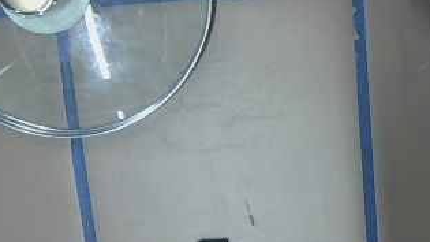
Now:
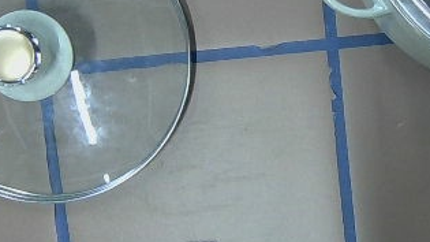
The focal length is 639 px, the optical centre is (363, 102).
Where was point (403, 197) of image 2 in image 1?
[423, 140]
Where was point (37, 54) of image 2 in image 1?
out of view
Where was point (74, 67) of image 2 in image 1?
[92, 0]
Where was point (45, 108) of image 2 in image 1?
[62, 41]
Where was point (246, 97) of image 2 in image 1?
[267, 35]
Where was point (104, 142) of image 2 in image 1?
[122, 78]
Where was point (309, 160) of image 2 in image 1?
[330, 101]
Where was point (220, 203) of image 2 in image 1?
[239, 141]
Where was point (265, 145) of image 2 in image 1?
[286, 85]
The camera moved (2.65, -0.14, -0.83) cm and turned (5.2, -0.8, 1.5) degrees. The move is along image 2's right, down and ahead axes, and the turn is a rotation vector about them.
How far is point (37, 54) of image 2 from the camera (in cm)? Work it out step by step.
In image 1: out of view, so can't triangulate
Depth by eye ~ 46.4 cm
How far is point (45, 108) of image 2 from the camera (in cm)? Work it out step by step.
In image 1: (62, 41)
Lens distortion: small
With the camera's turn undone = (62, 41) rotated by (-5.2, 0.8, -1.5) degrees = (73, 107)
Disparity in x = 73 - 45 = 28 px
Pixels from centre = 73 - 363 = -290 px
Depth = (focal length * move right - pixels from centre * move ahead) / disparity = (639 * 2.65 - (-290) * (-0.83)) / 28 = (1693.35 - 240.7) / 28 = 1452.65 / 28 = 51.9 cm
